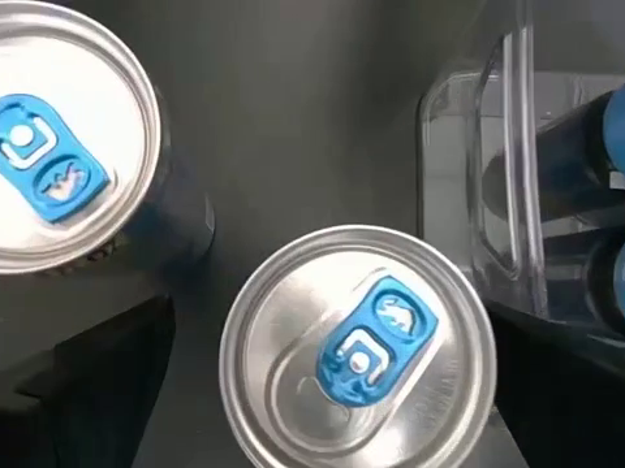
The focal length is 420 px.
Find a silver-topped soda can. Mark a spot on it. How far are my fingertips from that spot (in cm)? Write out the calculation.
Where the fingertips would meet: at (320, 308), depth ≈ 10.9 cm
Silver-topped soda can: at (360, 364), depth ≈ 8.2 cm
Forward = object depth − fingertip depth = 8.2 − 10.9 = -2.7 cm
Right of the fingertips ≈ 0.5 cm
Down from the fingertips ≈ 0.7 cm
Straight-line distance = √(forward² + right² + down²) = √((-2.7)² + 0.5² + 0.7²) = 2.8 cm
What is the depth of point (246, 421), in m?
0.079
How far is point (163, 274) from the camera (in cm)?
21.2
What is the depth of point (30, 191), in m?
0.077
